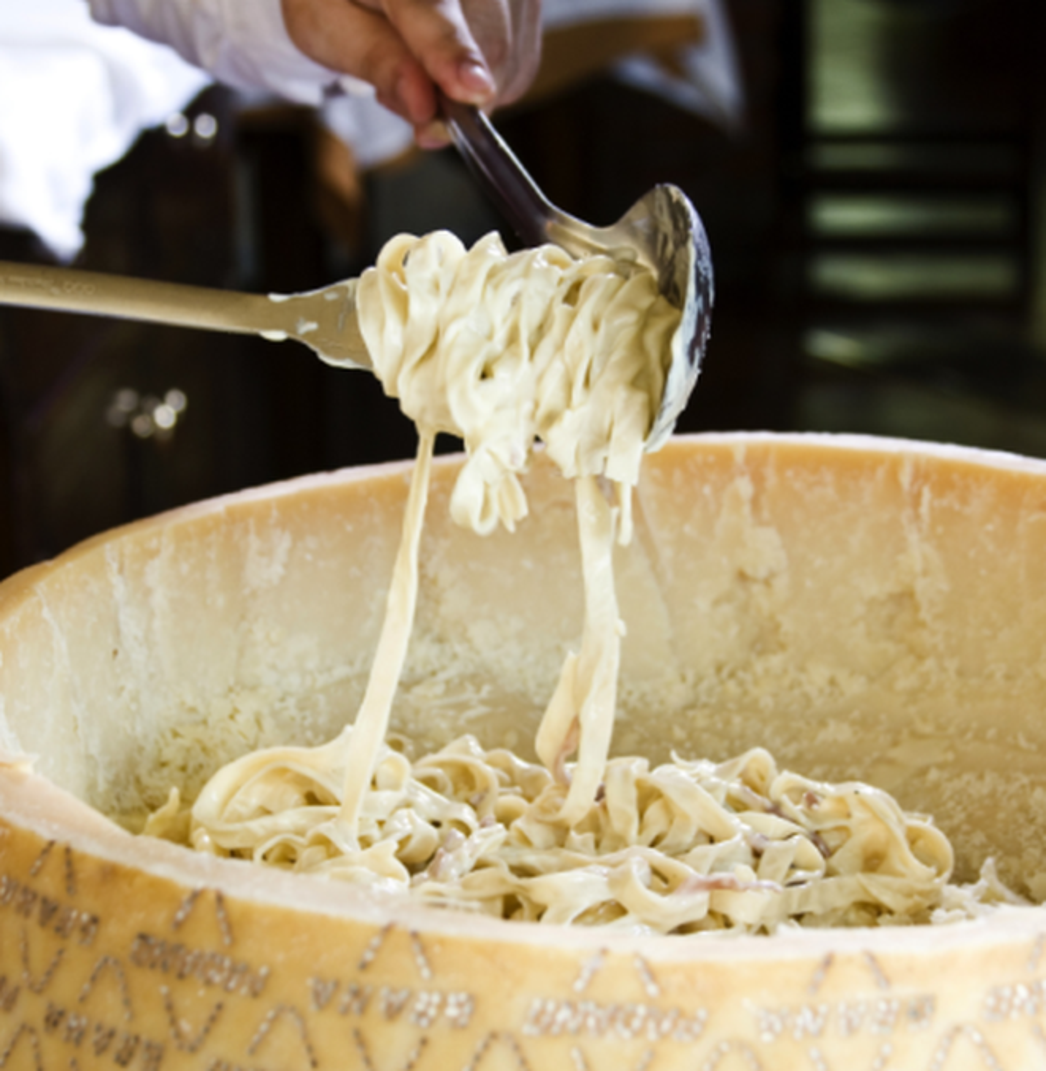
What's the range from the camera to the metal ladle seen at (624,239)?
Looks like 817 millimeters.
